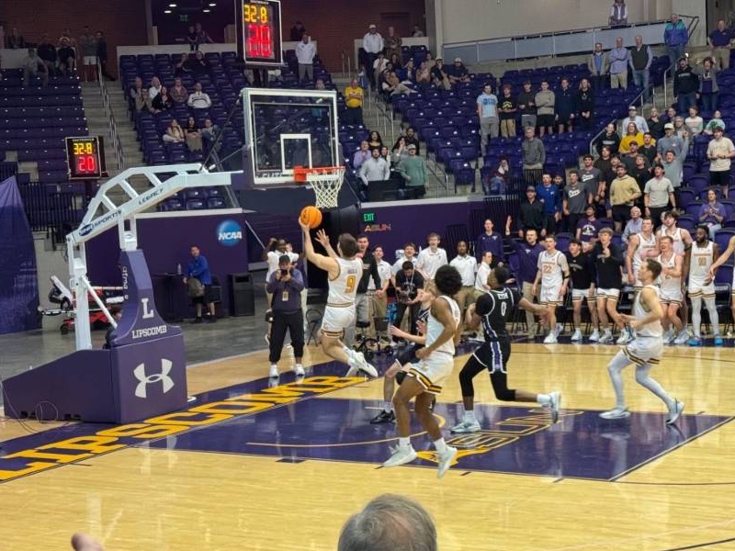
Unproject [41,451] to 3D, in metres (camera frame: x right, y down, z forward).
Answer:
(-3.43, 1.85, 12.06)

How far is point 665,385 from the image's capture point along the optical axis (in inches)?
557

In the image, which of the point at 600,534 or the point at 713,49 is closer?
the point at 600,534

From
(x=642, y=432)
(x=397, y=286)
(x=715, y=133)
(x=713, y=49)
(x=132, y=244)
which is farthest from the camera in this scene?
(x=713, y=49)

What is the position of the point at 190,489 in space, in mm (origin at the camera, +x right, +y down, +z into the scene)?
(-1565, 1899, 10140)

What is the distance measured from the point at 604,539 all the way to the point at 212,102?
73.6 ft

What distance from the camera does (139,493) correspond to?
33.2 ft

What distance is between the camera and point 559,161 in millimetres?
24839

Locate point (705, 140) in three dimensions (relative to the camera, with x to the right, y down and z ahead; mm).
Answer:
(6669, -2658, 22577)

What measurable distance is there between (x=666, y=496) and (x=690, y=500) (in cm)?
22

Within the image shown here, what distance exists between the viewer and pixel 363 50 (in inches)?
1237

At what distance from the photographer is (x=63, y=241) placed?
23.6 metres

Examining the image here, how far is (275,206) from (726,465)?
16.0 meters

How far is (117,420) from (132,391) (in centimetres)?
37

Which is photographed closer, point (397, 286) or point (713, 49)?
point (397, 286)

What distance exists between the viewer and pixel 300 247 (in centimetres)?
2618

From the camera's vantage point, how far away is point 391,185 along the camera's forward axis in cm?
2506

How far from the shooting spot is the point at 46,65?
2970 centimetres

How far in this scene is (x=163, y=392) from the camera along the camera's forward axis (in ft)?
45.4

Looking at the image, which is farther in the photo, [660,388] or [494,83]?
[494,83]

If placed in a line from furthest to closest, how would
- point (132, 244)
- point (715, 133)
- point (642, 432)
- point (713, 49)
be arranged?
point (713, 49) → point (715, 133) → point (132, 244) → point (642, 432)

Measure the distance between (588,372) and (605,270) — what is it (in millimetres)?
3091

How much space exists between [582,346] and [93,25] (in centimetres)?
2157
